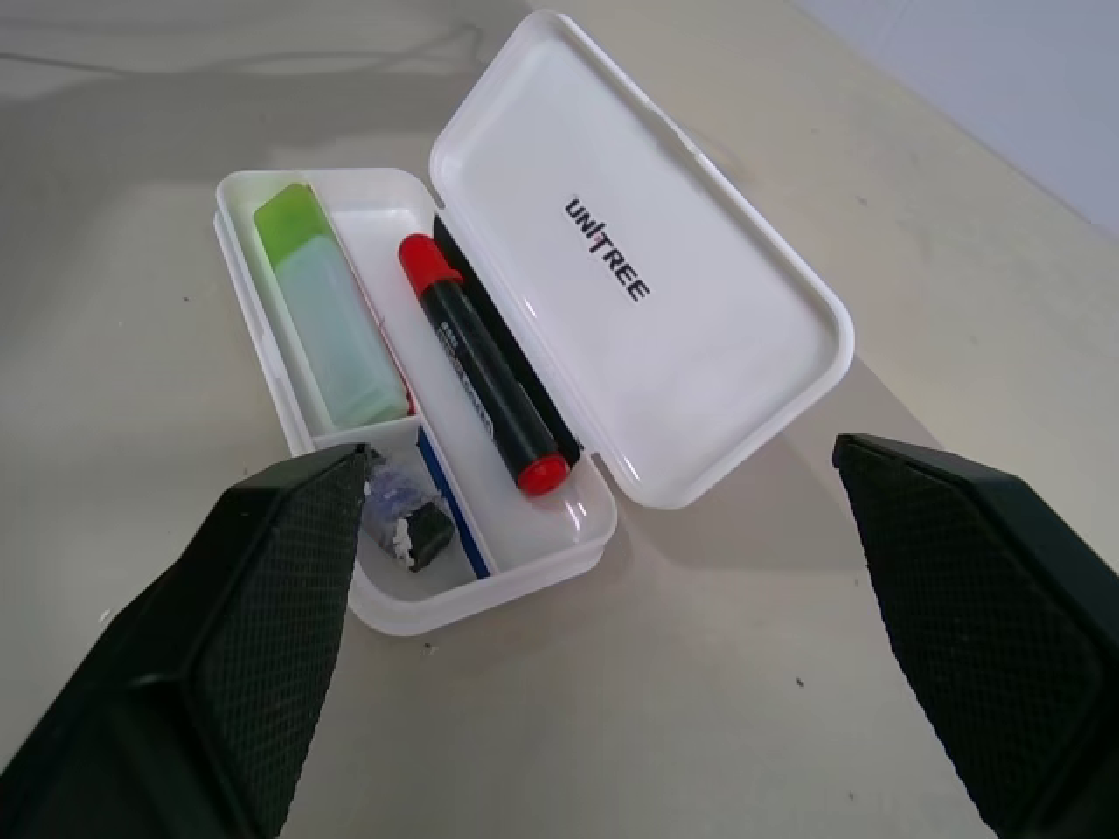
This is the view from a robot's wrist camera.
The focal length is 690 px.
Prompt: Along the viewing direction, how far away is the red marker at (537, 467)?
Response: 214 millimeters, roughly.

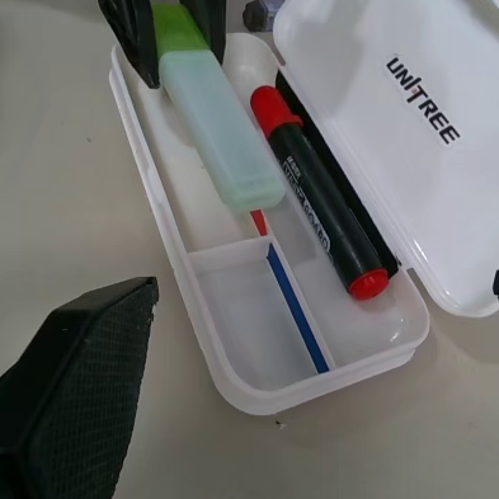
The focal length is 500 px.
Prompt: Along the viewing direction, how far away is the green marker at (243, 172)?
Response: 188 millimeters, roughly.

